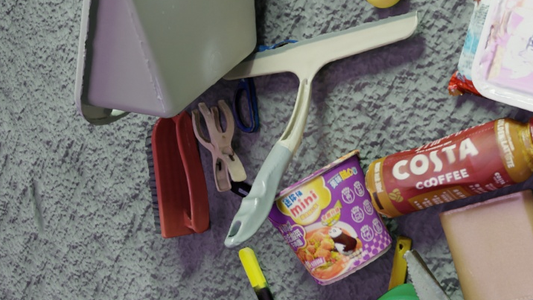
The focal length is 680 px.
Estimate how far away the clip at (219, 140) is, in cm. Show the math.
Edges: (204, 102), (223, 191)
Real size across the line of sight ≈ 10.3 cm
Size in pixels = √((223 - 204)² + (191 - 102)²) = 91 px
Distance = focal length · real size / size in pixels = 680 · 10.3 / 91 = 77.0 cm
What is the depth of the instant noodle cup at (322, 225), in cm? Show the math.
Edges: (273, 226), (364, 174)
Real size across the line of sight ≈ 10.1 cm
Size in pixels = √((364 - 273)² + (226 - 174)²) = 105 px
Distance = focal length · real size / size in pixels = 680 · 10.1 / 105 = 65.4 cm
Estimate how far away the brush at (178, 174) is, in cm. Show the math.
Edges: (166, 117), (186, 234)
Real size across the line of sight ≈ 13.8 cm
Size in pixels = √((186 - 166)² + (234 - 117)²) = 119 px
Distance = focal length · real size / size in pixels = 680 · 13.8 / 119 = 78.9 cm
